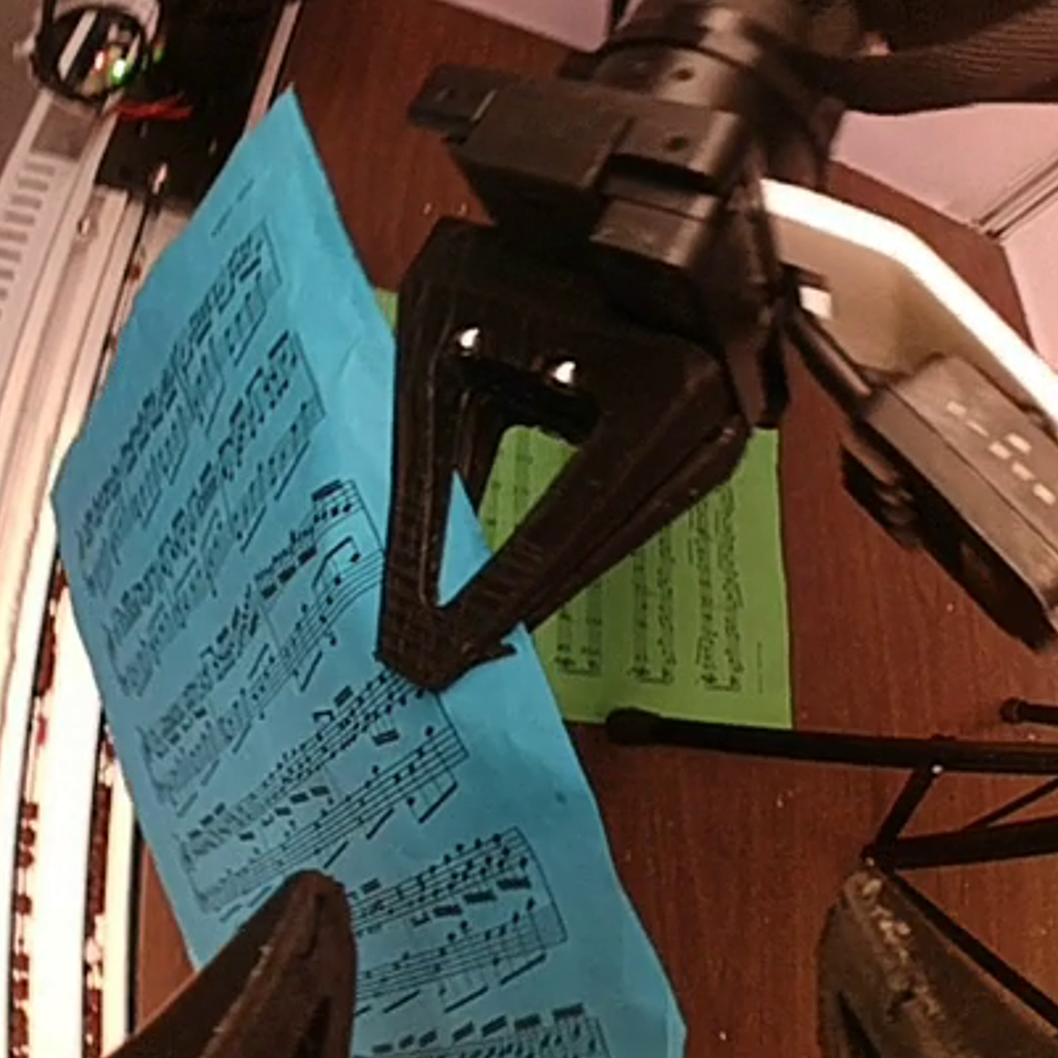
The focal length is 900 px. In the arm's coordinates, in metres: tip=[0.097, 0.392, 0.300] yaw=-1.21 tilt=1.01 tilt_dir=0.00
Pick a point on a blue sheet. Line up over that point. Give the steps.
Blue sheet: pixel (220, 497)
Going straight down, the gripper lands at: (242, 884)
Gap right in the picture ≈ -0.037 m
Gap up in the picture ≈ 0.096 m
Picture right, in the arm's axes = (cos(yaw), sin(yaw)) = (cos(-1.21), sin(-1.21)) = (0.353, -0.936)
Picture up, in the arm's axes = (-sin(yaw), cos(yaw)) = (0.936, 0.353)
Move = gap right · picture right + gap up · picture up = -0.037 · (0.353, -0.936) + 0.096 · (0.936, 0.353) = (0.077, 0.069) m
Goal = tip + move = (0.097, 0.392) + (0.077, 0.069) = (0.174, 0.461) m
Length of the move = √(0.077² + 0.069²) = 0.103 m
Lined up to begin with (within 0.02 m)? 0.103 ≥ 0.02, so no
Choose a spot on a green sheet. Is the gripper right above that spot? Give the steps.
Green sheet: pixel (676, 634)
Going straight down, the gripper lands at: (242, 884)
Gap right in the picture ≈ 0.210 m
Gap up in the picture ≈ 0.135 m
Picture right, in the arm's axes = (cos(yaw), sin(yaw)) = (cos(-1.21), sin(-1.21)) = (0.353, -0.936)
Picture up, in the arm's axes = (-sin(yaw), cos(yaw)) = (0.936, 0.353)
Move = gap right · picture right + gap up · picture up = 0.210 · (0.353, -0.936) + 0.135 · (0.936, 0.353) = (0.200, -0.149) m
Goal = tip + move = (0.097, 0.392) + (0.200, -0.149) = (0.297, 0.243) m
Length of the move = √(0.200² + (-0.149)²) = 0.249 m
Lined up (within 0.02 m)? 0.249 ≥ 0.02, so no
